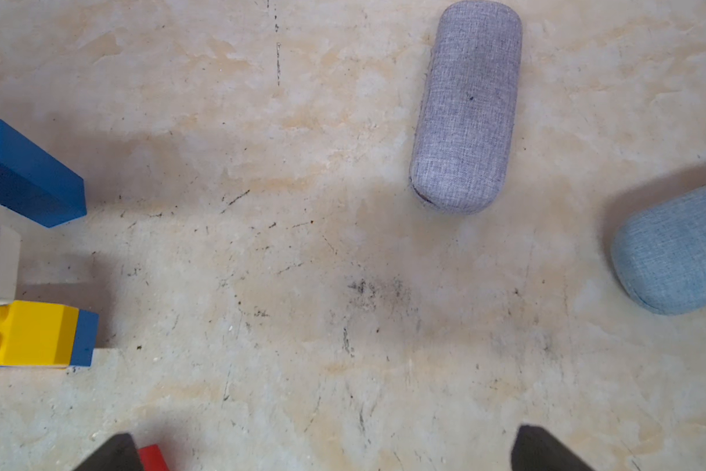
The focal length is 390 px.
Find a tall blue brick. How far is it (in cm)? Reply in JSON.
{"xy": [0, 163], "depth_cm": 23.8}
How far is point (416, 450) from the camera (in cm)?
23.7
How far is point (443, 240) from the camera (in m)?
0.276
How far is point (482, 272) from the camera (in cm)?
26.7
